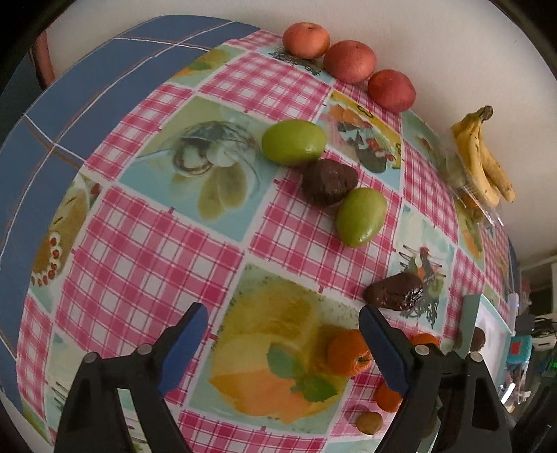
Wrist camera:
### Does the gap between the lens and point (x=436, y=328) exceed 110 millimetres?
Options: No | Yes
Yes

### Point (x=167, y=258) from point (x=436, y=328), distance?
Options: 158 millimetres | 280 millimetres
280 millimetres

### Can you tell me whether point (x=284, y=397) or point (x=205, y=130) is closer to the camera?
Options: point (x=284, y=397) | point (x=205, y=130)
point (x=284, y=397)

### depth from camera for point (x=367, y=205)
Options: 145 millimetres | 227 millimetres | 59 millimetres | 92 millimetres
145 millimetres

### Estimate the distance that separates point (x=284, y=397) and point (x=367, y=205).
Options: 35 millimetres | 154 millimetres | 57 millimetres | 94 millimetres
154 millimetres

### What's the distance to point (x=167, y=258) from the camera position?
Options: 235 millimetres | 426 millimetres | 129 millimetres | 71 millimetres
129 millimetres

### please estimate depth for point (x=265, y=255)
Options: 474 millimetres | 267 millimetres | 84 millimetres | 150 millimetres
150 millimetres

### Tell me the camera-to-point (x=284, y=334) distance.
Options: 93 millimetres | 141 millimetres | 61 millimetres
141 millimetres

